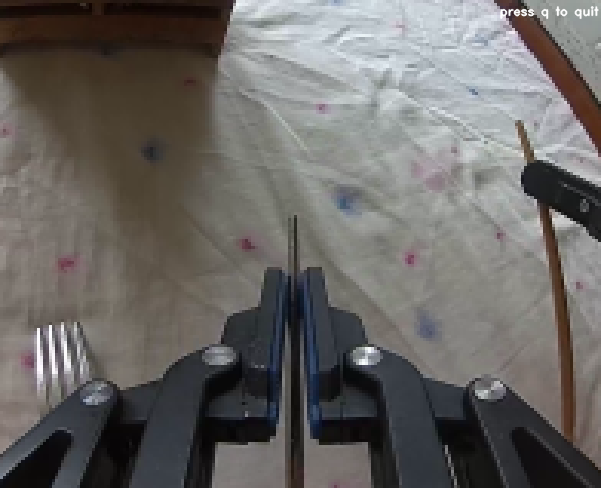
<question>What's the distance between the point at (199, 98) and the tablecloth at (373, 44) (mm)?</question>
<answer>145</answer>
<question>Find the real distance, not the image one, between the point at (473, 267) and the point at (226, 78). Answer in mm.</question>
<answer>174</answer>
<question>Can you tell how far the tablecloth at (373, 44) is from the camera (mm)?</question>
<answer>262</answer>
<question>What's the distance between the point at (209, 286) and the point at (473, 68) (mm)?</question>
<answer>291</answer>
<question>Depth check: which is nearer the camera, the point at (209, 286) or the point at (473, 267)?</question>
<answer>point at (209, 286)</answer>
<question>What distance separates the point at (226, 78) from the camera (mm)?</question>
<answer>204</answer>
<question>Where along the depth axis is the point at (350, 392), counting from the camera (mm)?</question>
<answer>74</answer>
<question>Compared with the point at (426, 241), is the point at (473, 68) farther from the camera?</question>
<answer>yes</answer>
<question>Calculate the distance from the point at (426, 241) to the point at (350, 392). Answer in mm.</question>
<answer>147</answer>
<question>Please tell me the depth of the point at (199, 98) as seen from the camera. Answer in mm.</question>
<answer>193</answer>
